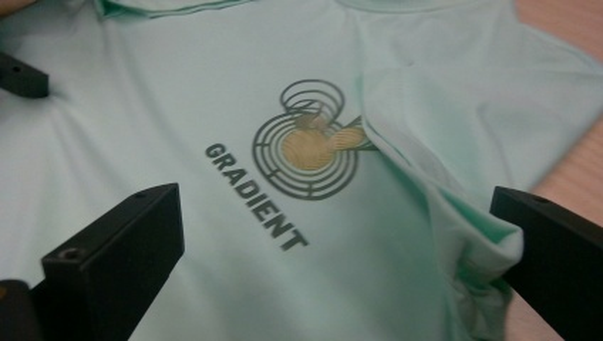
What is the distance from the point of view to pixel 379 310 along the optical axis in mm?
102

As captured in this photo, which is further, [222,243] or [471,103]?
[471,103]

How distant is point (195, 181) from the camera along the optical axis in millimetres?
136

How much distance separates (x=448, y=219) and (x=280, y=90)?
0.362 feet

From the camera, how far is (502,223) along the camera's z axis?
7.8cm

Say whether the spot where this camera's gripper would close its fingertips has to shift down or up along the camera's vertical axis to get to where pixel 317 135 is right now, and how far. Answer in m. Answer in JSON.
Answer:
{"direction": "up", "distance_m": 0.023}

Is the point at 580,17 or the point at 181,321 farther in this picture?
the point at 580,17

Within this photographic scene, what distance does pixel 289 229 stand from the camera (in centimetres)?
12.0

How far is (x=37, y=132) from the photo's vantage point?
16.2 centimetres

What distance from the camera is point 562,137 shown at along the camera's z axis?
13.2 cm

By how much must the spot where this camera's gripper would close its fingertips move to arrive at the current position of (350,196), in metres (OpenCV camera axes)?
(0.011, 0.004, 0.013)

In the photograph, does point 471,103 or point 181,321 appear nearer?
point 181,321

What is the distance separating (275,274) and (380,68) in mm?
118

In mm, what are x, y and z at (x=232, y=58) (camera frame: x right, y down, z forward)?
(-40, -65, 180)

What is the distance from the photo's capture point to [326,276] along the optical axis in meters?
0.109

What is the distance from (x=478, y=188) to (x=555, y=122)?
6.4 cm

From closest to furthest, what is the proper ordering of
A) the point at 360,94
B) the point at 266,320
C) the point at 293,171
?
1. the point at 266,320
2. the point at 293,171
3. the point at 360,94

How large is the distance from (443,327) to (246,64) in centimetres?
15.5

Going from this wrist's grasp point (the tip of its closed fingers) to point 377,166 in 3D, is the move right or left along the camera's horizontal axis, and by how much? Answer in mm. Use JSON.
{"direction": "right", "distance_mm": 24}

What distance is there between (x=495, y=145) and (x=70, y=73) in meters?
0.237

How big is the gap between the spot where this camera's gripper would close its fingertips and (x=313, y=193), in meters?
0.016

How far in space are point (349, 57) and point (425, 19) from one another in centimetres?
5.8

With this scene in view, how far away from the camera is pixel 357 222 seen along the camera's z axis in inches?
4.70

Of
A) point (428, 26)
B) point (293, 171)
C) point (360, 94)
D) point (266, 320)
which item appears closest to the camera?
point (266, 320)

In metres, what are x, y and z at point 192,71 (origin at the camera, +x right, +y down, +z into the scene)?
(-0.062, -0.057, 0.177)

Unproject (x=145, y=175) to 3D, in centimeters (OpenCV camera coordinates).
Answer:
(-7.1, 0.2, 14.0)

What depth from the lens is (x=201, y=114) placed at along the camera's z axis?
0.519 feet
